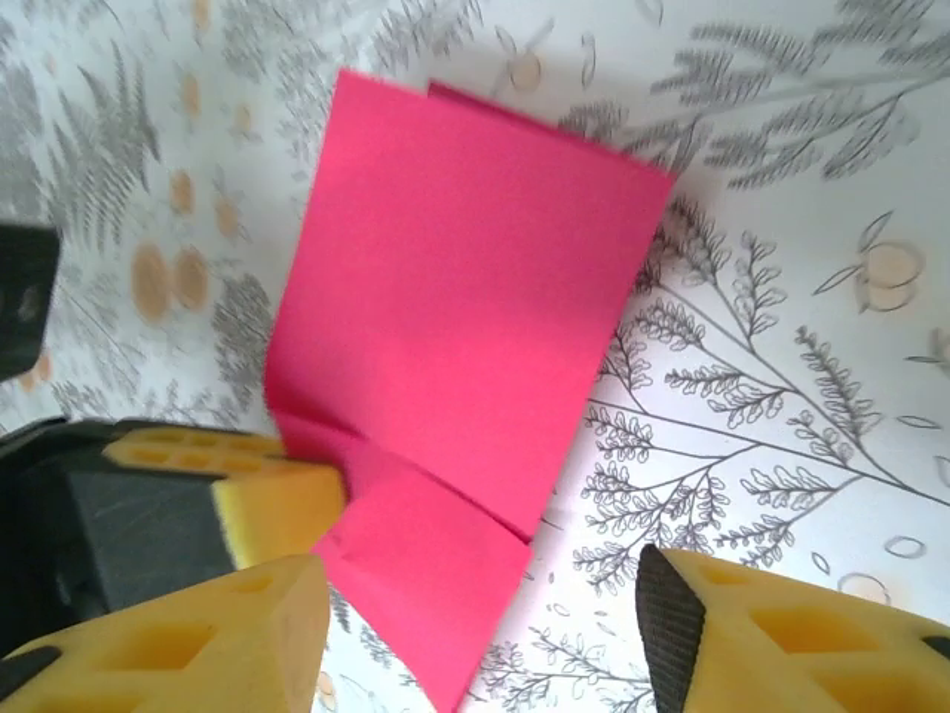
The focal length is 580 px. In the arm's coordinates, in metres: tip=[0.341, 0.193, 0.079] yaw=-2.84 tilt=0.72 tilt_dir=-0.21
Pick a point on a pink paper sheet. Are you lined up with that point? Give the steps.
Pink paper sheet: pixel (472, 248)
Going straight down, the gripper lands at: (647, 468)
Error right in the image ≈ -0.043 m
Error up in the image ≈ 0.057 m
Image right, in the arm's axes = (cos(yaw), sin(yaw)) = (cos(-2.84), sin(-2.84)) = (-0.955, -0.297)
Image up, in the arm's axes = (-sin(yaw), cos(yaw)) = (0.297, -0.955)
Move = error right × image right + error up × image up = -0.043 × (-0.955, -0.297) + 0.057 × (0.297, -0.955) = (0.058, -0.042) m
Goal = tip + move = (0.341, 0.193) + (0.058, -0.042) = (0.399, 0.151) m
Distance to move = √(0.058² + (-0.042)²) = 0.072 m
Lined up (within 0.02 m)? 0.072 ≥ 0.02, so no
